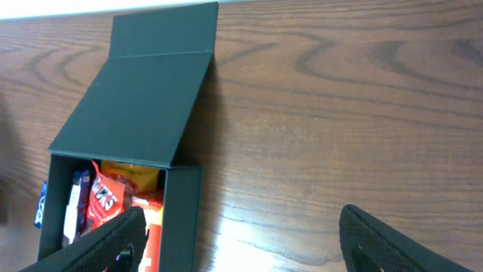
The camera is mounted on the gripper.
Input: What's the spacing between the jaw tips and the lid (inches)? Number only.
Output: 10.9
